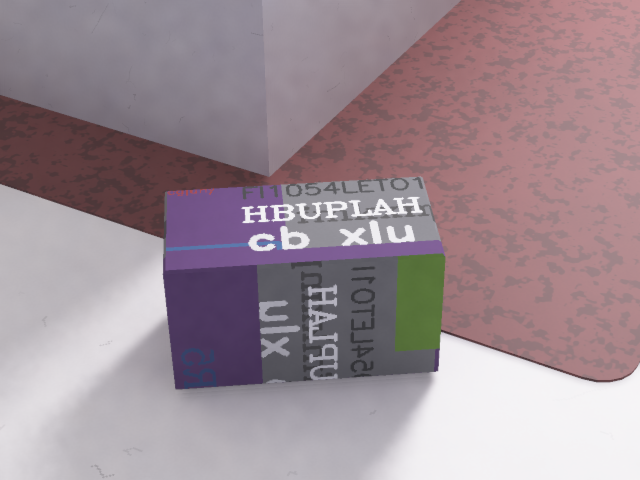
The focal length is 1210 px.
(1) Work out how far the box at (302, 282) is from the camera's viewpoint. Report lengths in centimetres. Number only.
Solution: 34.2
(2) Determine whether the spot at (129, 95) is positioned farther from the camera than the spot at (419, 465). (Y/N)
Solution: Y
(3) What is the distance between the spot at (202, 340) and the box at (302, 282), measured point to point? Report lengths in centimetres. Number only.
Solution: 3.5
(4) For the spot at (456, 271) and the spot at (609, 450), which is farther from the camera?
Solution: spot at (456, 271)
(5) What's the 3D distance the spot at (45, 398) to the spot at (456, 271)? Report lengths in centimetres. Number only.
Solution: 14.1
(6) Estimate how far from the lens the spot at (419, 422) is. Report lengths in centimetres. Number only.
Solution: 35.1
(7) Depth estimate for the spot at (202, 340), please. Report lengths in centimetres. Number only.
Solution: 35.1
